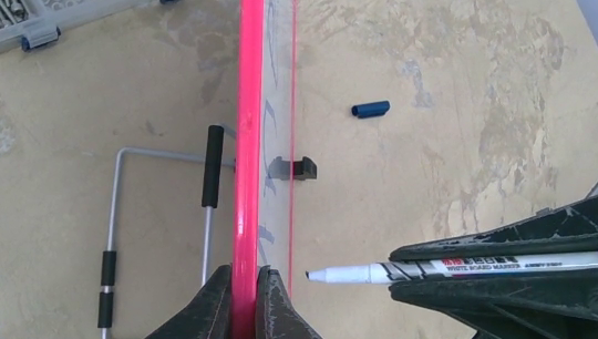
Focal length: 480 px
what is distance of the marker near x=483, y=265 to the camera 19.9cm
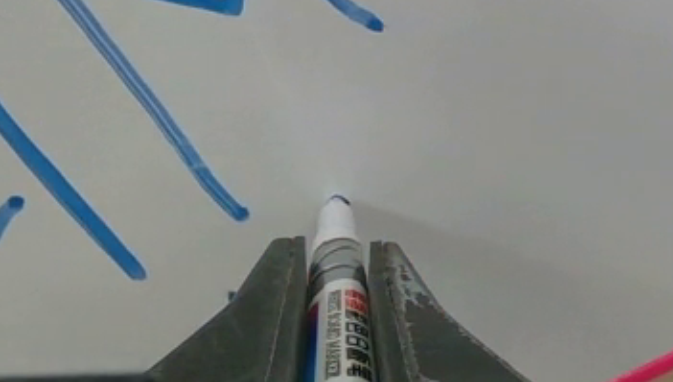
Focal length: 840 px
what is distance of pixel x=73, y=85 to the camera 17.0cm
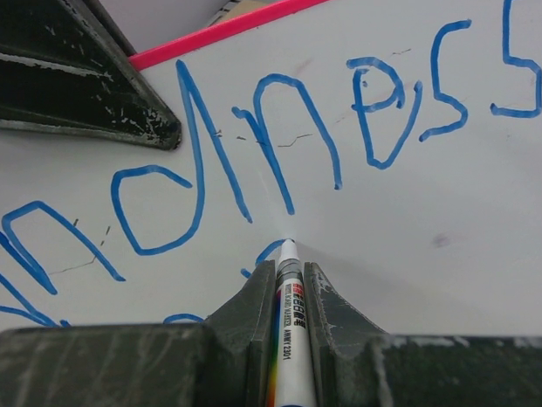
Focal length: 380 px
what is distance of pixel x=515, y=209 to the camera 18.9cm
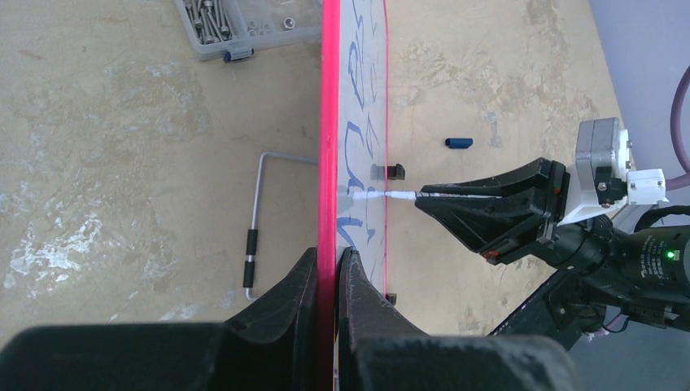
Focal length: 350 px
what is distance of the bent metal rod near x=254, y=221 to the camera 36.1cm
